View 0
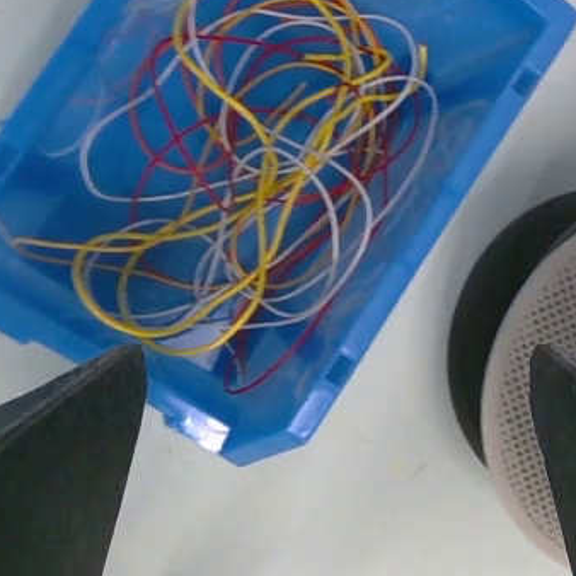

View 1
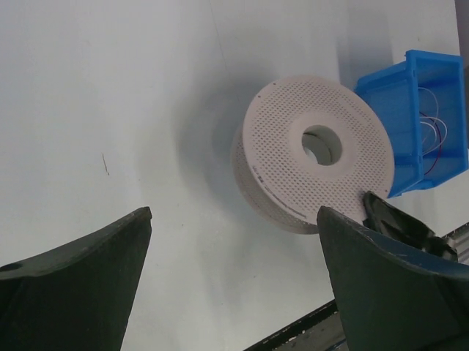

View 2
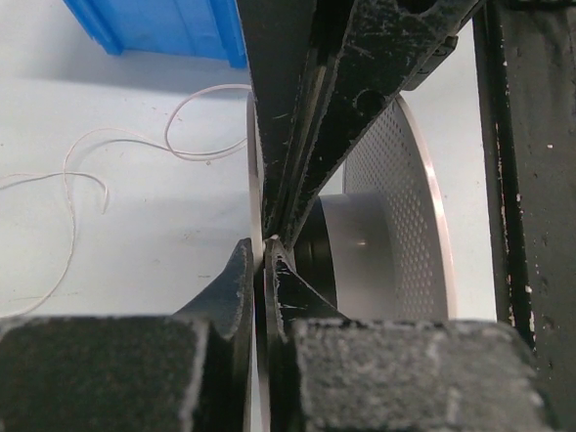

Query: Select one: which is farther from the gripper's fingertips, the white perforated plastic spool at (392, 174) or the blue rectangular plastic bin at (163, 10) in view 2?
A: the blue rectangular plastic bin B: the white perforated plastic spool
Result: A
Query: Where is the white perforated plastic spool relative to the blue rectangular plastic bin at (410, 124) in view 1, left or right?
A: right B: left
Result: B
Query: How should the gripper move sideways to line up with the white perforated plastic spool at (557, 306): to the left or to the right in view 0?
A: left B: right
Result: B
